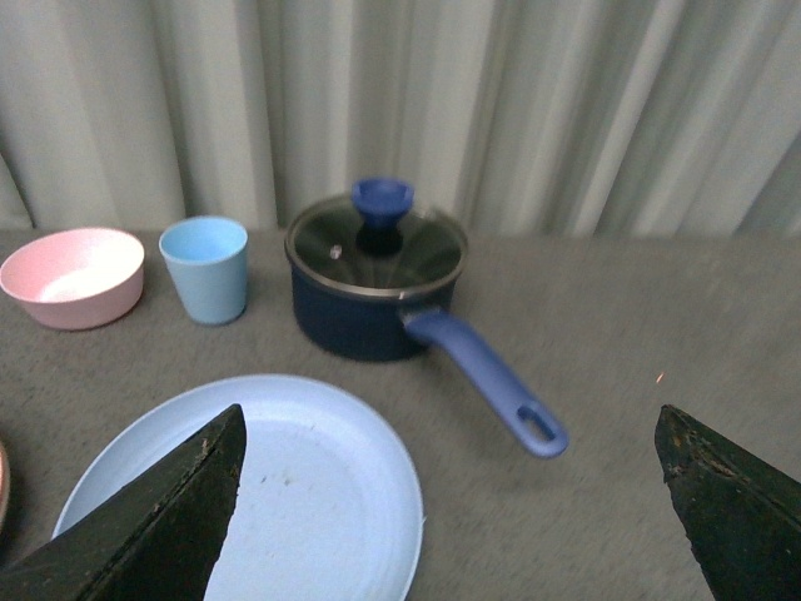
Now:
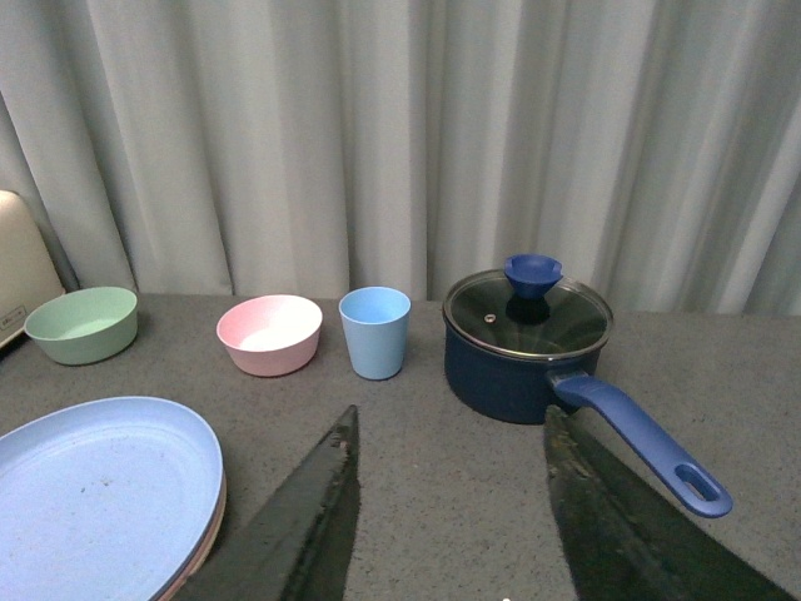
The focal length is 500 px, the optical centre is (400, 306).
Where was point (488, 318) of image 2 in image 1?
[333, 254]
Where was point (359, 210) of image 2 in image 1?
[187, 123]
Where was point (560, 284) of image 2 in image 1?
[413, 212]
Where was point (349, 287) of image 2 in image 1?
[184, 212]
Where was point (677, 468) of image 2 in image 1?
[519, 410]
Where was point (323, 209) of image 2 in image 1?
[137, 120]
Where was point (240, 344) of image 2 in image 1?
[37, 295]
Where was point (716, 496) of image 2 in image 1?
[554, 435]
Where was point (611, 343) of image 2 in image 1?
[469, 271]
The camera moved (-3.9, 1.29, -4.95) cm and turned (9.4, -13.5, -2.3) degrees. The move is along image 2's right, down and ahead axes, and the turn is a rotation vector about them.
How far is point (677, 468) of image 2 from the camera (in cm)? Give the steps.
In image 1: (519, 410)
Lens distortion: small
Corrected for the turn = (519, 410) rotated by (-9.4, 13.5, 2.3) degrees = (657, 522)
Shift in y = 522 − 468 = 54 px
Pixels from centre = 522 − 306 = 216 px
Depth = (focal length × move down − pixels from centre × move ahead) ÷ shift = (500 × 1.29 − 216 × (-4.95)) ÷ 54 = (645 − (-1069.2)) ÷ 54 = 1714.2 ÷ 54 = 31.7 cm
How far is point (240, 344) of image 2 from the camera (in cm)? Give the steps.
In image 1: (37, 295)
Lens distortion: small
Corrected for the turn = (37, 295) rotated by (-9.4, 13.5, 2.3) degrees = (190, 363)
Shift in x = 190 − 240 = -50 px
Pixels from centre = 190 − 400 = -210 px
Depth = (focal length × move right − pixels from centre × move ahead) ÷ shift = (500 × (-3.9) − (-210) × (-4.95)) ÷ (-50) = (-1950 − 1039.5) ÷ (-50) = -2989.5 ÷ (-50) = 59.8 cm
